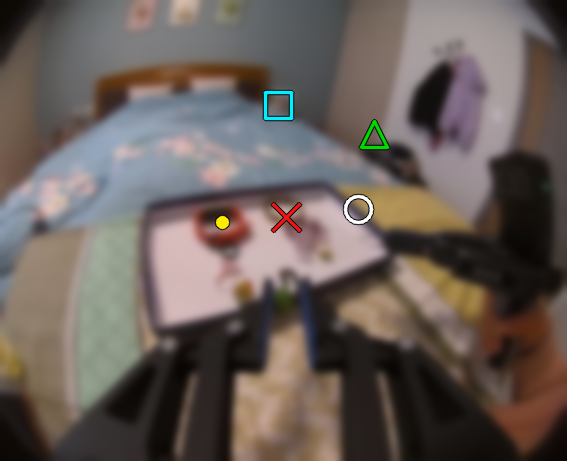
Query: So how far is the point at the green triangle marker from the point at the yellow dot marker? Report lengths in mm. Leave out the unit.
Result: 2115
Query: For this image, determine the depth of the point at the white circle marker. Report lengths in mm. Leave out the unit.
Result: 329
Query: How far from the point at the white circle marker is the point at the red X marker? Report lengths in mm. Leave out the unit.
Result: 113
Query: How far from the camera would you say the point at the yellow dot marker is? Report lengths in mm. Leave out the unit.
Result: 295
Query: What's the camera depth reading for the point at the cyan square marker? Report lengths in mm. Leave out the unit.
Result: 2187
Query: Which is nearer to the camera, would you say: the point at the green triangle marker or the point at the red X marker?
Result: point at the red X marker
